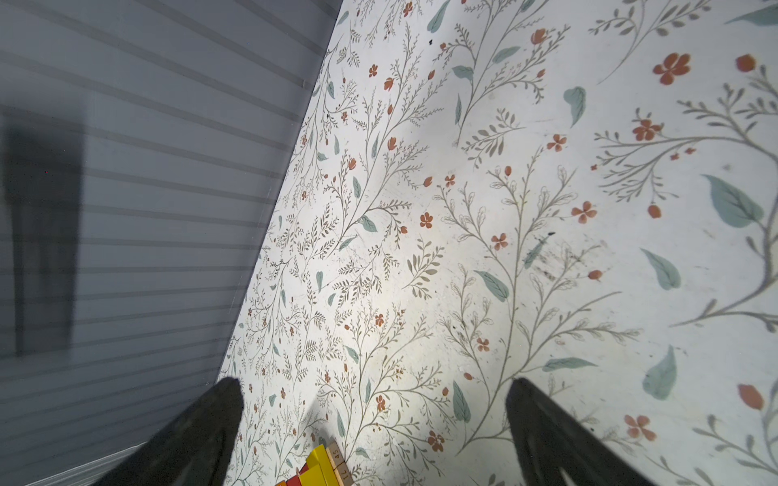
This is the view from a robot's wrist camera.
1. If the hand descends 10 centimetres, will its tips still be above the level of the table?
Yes
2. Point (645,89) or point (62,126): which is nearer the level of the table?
point (645,89)
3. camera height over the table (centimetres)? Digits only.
24.7
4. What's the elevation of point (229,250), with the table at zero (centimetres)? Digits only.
4.5
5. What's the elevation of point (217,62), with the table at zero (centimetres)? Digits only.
13.7
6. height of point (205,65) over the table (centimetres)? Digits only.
15.1
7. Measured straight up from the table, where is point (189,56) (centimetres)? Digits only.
17.0
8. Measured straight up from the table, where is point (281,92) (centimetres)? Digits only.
3.7
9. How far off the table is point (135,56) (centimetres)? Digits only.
22.6
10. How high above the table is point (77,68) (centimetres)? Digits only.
27.5
